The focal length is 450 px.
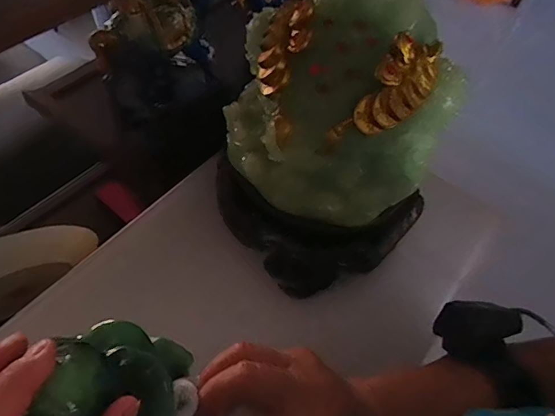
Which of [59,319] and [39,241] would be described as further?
[39,241]

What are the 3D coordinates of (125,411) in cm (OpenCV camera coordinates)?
(-6.6, 8.8, 19.0)

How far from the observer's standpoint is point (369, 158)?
406mm

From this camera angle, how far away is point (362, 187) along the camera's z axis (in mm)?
415

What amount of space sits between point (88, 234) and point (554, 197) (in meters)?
1.411

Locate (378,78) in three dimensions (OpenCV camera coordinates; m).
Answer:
(0.078, -0.101, 0.353)

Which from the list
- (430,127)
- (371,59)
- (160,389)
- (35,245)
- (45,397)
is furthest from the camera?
(35,245)

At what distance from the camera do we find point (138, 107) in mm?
658

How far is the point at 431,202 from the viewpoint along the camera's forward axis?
2.060 feet

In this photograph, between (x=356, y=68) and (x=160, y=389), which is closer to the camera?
(x=160, y=389)

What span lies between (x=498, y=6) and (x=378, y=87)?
8.352ft

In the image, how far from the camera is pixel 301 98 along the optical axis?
380 millimetres

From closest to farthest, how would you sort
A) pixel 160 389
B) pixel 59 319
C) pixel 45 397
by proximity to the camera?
pixel 45 397 → pixel 160 389 → pixel 59 319

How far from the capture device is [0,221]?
4.299ft

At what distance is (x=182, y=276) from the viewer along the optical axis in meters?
0.516

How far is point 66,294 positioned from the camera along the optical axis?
48.7 centimetres

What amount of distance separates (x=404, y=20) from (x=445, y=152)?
3.679 feet

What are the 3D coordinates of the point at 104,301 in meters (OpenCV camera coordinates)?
(-0.196, 0.106, 0.496)

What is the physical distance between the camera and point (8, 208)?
4.317ft

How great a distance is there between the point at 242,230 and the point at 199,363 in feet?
0.520

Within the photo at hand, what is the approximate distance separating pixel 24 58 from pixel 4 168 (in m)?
0.444

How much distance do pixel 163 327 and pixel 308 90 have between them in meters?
0.310

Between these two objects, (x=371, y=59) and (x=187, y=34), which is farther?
(x=187, y=34)
